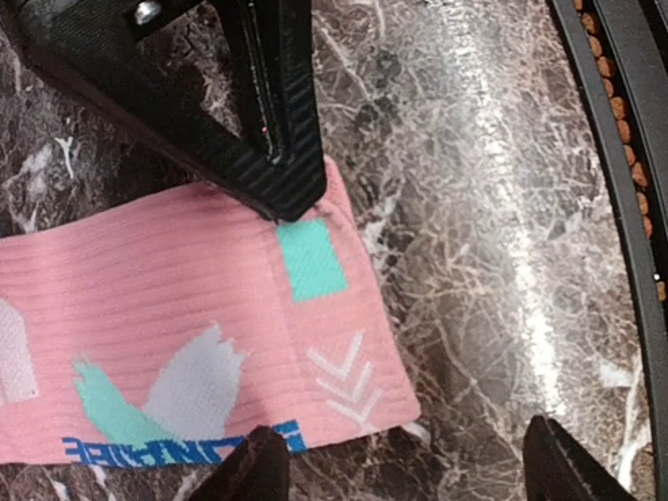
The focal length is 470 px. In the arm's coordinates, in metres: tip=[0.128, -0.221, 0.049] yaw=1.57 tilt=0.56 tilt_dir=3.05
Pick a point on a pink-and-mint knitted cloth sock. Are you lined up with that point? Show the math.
Pink-and-mint knitted cloth sock: at (171, 321)
Going straight down, the gripper lands at: (400, 407)
Offset right in the picture: about -0.067 m
Offset up in the picture: about 0.023 m
Picture right, in the arm's axes = (cos(yaw), sin(yaw)) = (cos(1.57), sin(1.57)) = (0.001, 1.000)
Picture up, in the arm's axes = (-sin(yaw), cos(yaw)) = (-1.000, 0.001)
Move = offset right * picture right + offset up * picture up = -0.067 * (0.001, 1.000) + 0.023 * (-1.000, 0.001) = (-0.023, -0.067) m
New position = tip + move = (0.128, -0.221) + (-0.023, -0.067) = (0.105, -0.288) m
Length of the move = sqrt((-0.023)^2 + (-0.067)^2) = 0.071 m
Lined up (within 0.02 m)? 0.071 >= 0.02, so no
